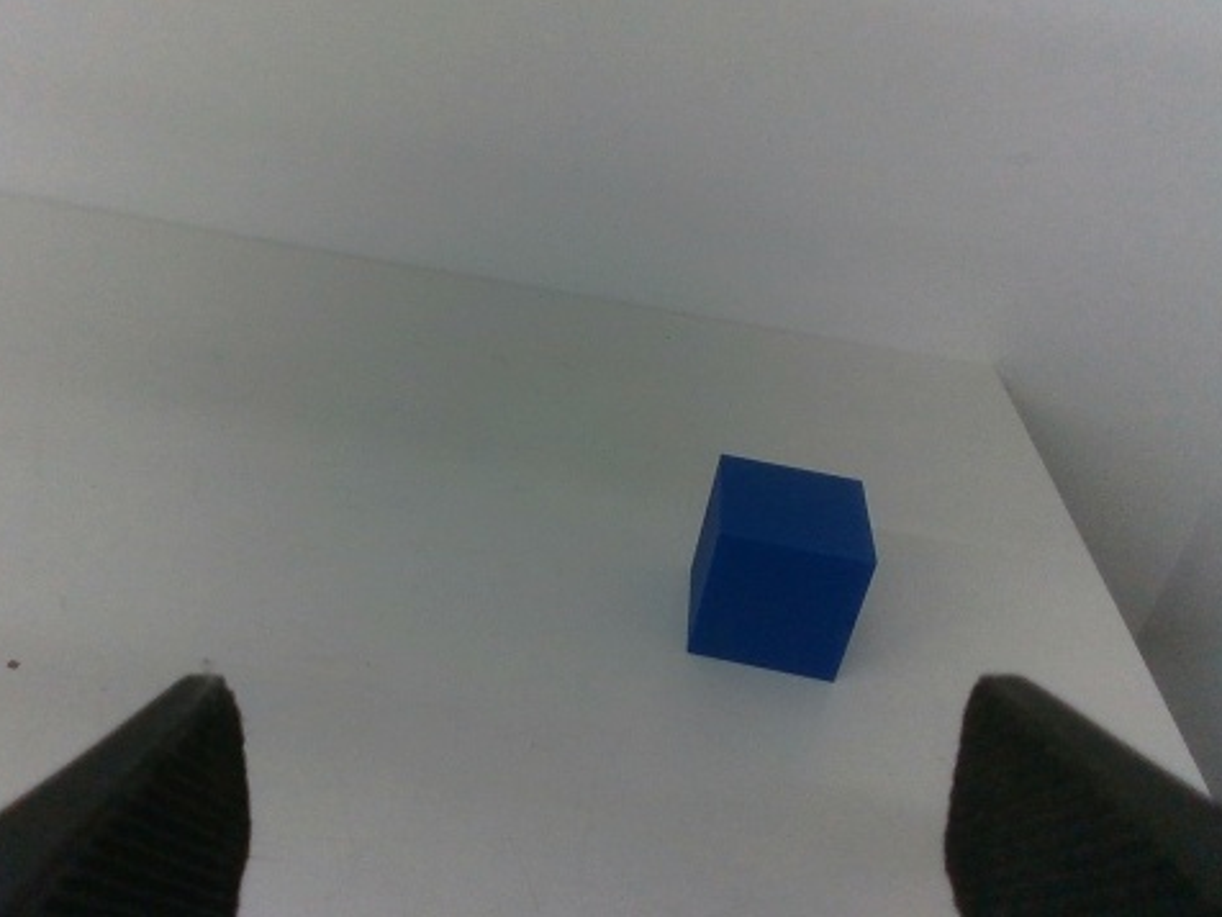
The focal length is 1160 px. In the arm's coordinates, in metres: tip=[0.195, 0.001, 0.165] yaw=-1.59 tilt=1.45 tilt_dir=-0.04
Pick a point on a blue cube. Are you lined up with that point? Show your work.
Blue cube: at (776, 563)
Spot straight below the gripper: below the image
Error right in the image ≈ 0.082 m
Error up in the image ≈ 0.215 m
Image right, in the arm's axes = (cos(yaw), sin(yaw)) = (cos(-1.59), sin(-1.59)) = (-0.019, -1.000)
Image up, in the arm's axes = (-sin(yaw), cos(yaw)) = (1.000, -0.019)
Move = error right · image right + error up · image up = 0.082 · (-0.019, -1.000) + 0.215 · (1.000, -0.019) = (0.213, -0.086) m
Goal = tip + move = (0.195, 0.001) + (0.213, -0.086) = (0.408, -0.085) m
Distance to move = √(0.213² + (-0.086)²) = 0.230 m
Lined up (within 0.02 m)? 0.230 ≥ 0.02, so no
